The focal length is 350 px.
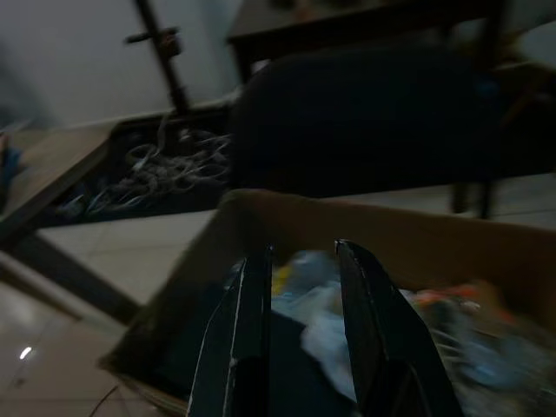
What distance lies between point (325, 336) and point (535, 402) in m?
0.214

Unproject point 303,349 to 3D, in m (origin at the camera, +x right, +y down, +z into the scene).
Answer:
(0.035, 0.182, 0.450)

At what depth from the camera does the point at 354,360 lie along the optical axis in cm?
8.4

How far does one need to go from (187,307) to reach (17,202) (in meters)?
0.232

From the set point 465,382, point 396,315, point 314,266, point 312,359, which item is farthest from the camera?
point 314,266

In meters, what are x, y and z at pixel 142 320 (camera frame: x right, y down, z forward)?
(-0.154, 0.133, 0.415)

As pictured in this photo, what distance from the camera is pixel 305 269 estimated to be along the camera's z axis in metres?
0.544

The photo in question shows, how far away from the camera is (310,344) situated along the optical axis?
450 mm

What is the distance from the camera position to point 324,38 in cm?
86.8

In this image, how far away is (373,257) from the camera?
0.096m

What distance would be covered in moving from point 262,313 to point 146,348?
394 mm

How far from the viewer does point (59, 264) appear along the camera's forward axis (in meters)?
0.537

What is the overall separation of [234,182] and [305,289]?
0.241 m

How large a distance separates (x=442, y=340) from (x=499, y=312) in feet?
0.234

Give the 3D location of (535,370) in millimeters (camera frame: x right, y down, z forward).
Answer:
(264, 169, 367)

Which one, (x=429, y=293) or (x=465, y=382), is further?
(x=429, y=293)

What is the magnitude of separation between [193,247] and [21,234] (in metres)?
0.225

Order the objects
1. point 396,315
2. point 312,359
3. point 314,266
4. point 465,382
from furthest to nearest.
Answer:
1. point 314,266
2. point 312,359
3. point 465,382
4. point 396,315

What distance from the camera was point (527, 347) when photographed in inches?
14.85

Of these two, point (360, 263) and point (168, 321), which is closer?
point (360, 263)

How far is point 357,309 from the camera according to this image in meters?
0.085

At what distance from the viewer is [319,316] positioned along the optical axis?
0.466 meters

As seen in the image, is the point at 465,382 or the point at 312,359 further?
the point at 312,359
